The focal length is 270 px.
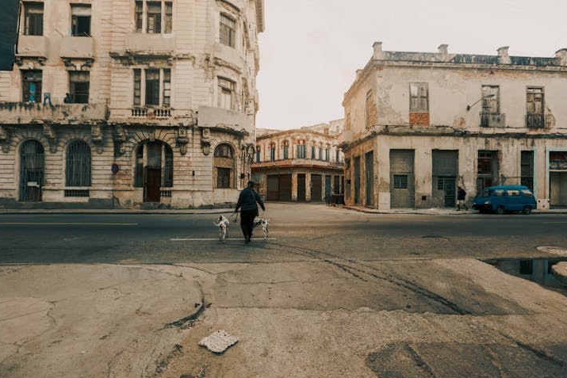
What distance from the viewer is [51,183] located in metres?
18.5

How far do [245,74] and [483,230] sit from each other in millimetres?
19374

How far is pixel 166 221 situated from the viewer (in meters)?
12.1

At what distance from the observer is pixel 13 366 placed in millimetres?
2099

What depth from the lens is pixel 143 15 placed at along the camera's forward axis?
61.2 ft

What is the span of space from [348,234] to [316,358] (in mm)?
6481

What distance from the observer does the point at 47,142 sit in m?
18.6

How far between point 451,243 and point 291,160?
104 feet

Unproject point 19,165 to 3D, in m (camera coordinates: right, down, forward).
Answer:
(-18.13, -1.63, 18.74)

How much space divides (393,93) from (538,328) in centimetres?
2007

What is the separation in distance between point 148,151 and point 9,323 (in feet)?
59.0

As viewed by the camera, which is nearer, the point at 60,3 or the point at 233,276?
the point at 233,276

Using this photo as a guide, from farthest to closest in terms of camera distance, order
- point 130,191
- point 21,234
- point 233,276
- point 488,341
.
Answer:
point 130,191 → point 21,234 → point 233,276 → point 488,341

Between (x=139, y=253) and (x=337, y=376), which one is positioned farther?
(x=139, y=253)

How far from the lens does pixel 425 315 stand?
305 cm

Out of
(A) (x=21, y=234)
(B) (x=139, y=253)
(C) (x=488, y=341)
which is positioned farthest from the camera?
(A) (x=21, y=234)

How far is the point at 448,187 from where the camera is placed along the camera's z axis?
66.0ft

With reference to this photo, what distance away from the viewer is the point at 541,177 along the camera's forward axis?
2042 cm

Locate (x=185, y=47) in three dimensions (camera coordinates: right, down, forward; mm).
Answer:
(-6696, -9685, 18542)

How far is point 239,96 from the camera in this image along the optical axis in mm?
20971

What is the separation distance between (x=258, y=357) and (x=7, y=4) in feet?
15.1

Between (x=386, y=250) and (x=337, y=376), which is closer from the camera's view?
(x=337, y=376)

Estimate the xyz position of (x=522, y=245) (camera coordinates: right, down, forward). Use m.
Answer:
(6.19, 1.46, 6.84)
